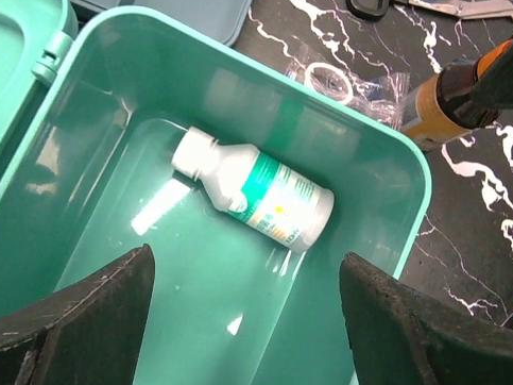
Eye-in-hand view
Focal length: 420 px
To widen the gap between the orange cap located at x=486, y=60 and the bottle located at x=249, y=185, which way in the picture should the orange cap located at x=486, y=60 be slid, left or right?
right
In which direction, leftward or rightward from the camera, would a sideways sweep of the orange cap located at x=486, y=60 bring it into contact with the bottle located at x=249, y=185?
leftward
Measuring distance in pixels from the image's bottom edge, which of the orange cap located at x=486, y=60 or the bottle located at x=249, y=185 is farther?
the orange cap
